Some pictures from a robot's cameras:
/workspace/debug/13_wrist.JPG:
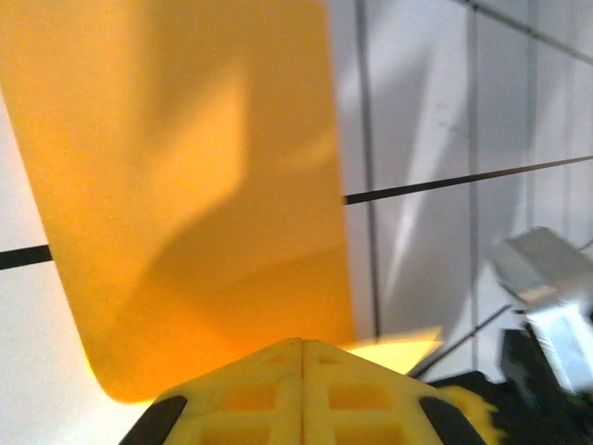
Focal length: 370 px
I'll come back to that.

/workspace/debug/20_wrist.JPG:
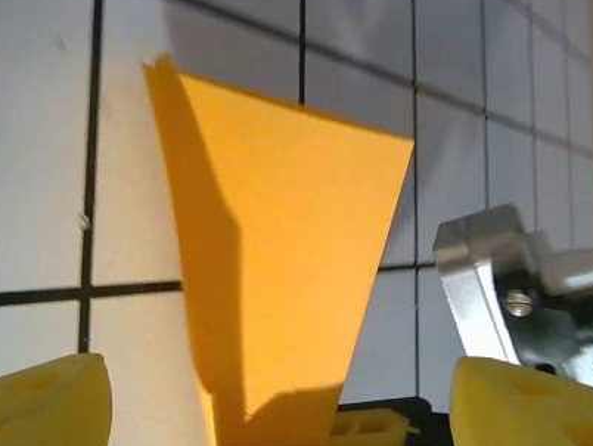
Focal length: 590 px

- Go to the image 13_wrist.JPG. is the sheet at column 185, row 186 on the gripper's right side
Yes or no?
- no
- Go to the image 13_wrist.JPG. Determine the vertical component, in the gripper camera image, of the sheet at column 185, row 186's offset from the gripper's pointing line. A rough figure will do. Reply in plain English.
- The vertical component of the sheet at column 185, row 186's offset from the gripper axis, in the wrist image, is 0.04m up.
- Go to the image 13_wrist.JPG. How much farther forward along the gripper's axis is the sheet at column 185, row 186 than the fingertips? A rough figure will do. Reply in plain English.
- Only counting the approach direction, the sheet at column 185, row 186 is forward of the fingertip plane by 0.03m.
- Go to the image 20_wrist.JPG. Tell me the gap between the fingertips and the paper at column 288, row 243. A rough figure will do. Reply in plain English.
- Distance from the claw tips to the paper at column 288, row 243 is estimated at 0.08m.
